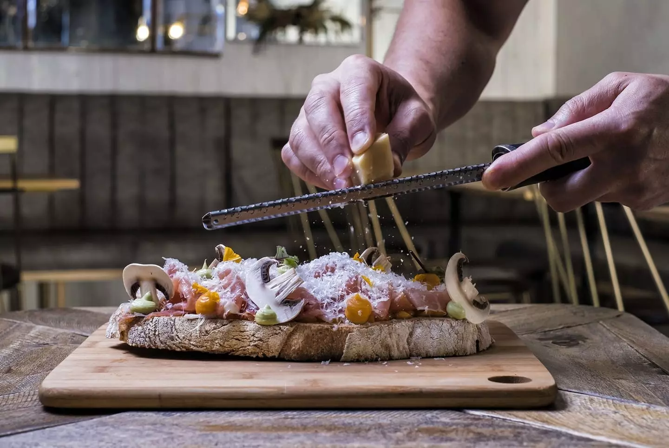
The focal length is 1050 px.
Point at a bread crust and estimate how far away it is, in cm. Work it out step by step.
Position in the image: (307, 337)
Opposite edges: (106, 334), (492, 342)
Apparent size = sqrt((492 - 106)^2 + (342 - 334)^2) = 386 px
Physical size: about 26.9 cm
Distance = focal length * physical size / apparent size = 1050 * 26.9 / 386 = 73.2 cm
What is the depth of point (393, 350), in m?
0.734
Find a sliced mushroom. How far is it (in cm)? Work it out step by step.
Position in the image: (465, 291)
Opposite edges: (449, 260), (481, 321)
Apparent size = sqrt((481 - 449)^2 + (321 - 260)^2) = 69 px
Physical size: about 5.0 cm
Distance = focal length * physical size / apparent size = 1050 * 5.0 / 69 = 76.1 cm
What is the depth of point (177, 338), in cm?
73.8
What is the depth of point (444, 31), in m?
1.007
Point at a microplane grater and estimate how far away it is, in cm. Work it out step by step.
Position in the image: (376, 191)
Opposite edges: (202, 221), (587, 159)
Apparent size = sqrt((587 - 202)^2 + (221 - 159)^2) = 390 px
Physical size: about 27.8 cm
Distance = focal length * physical size / apparent size = 1050 * 27.8 / 390 = 74.8 cm
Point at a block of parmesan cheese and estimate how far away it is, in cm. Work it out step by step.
Position in the image: (374, 162)
Opposite edges: (358, 184), (389, 140)
Apparent size = sqrt((389 - 358)^2 + (184 - 140)^2) = 54 px
Physical size: about 4.0 cm
Distance = focal length * physical size / apparent size = 1050 * 4.0 / 54 = 77.8 cm
